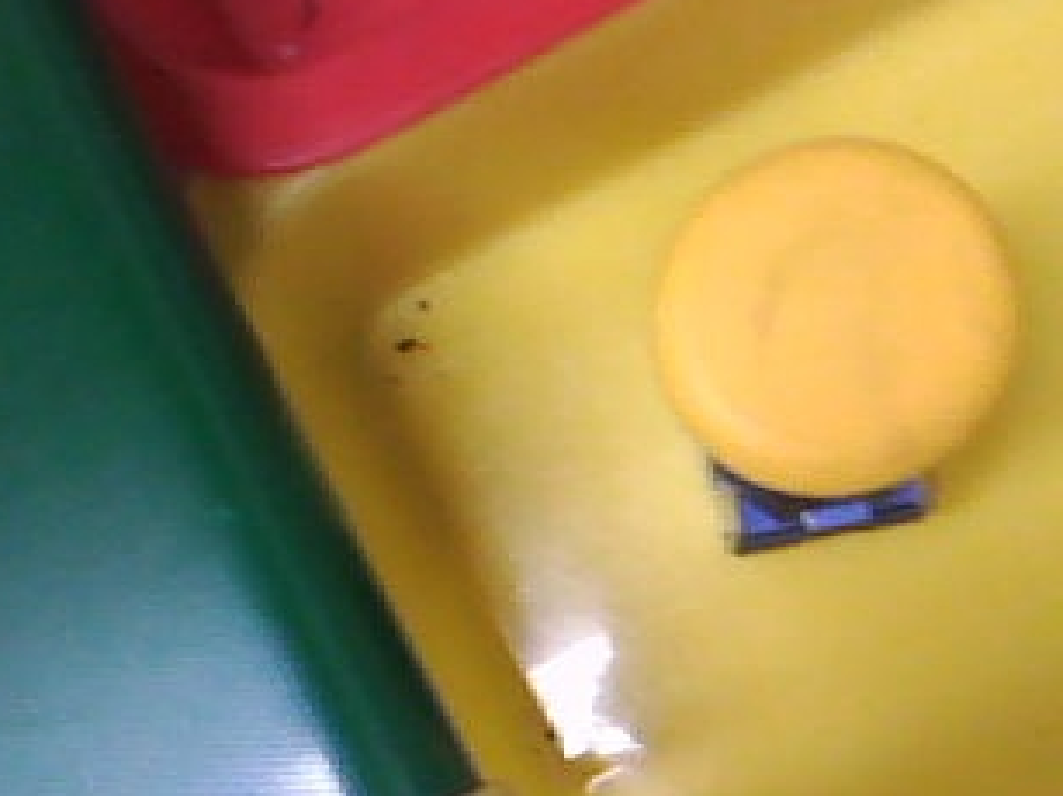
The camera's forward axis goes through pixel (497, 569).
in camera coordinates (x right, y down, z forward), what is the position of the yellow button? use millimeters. 35, -27, 178
